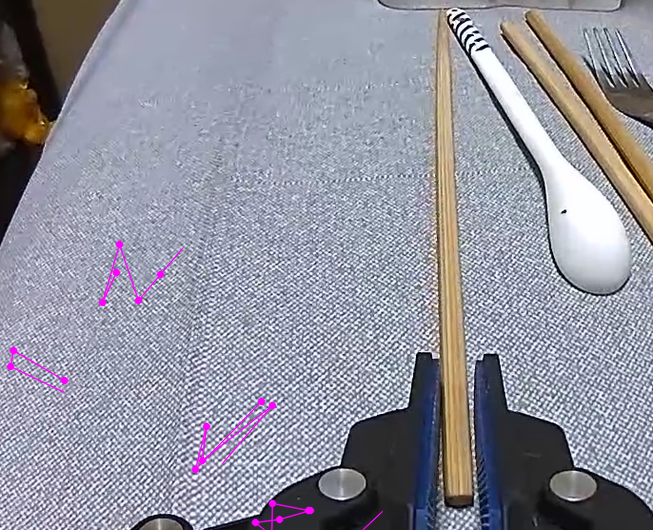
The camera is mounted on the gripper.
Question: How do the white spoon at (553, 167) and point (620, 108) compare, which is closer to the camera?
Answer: the white spoon at (553, 167)

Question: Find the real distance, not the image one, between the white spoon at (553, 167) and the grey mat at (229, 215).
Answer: about 101 millimeters

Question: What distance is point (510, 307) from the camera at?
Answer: about 145 millimeters

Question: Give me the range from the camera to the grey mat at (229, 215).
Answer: about 180 millimeters

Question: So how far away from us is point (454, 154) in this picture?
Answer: about 191 millimeters

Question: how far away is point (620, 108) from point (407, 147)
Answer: about 89 millimeters

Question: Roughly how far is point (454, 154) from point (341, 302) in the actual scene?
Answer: about 72 millimeters

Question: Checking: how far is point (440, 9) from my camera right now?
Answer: about 282 millimeters

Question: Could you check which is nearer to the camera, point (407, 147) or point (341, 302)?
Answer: point (341, 302)

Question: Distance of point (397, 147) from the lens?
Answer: about 197 millimeters

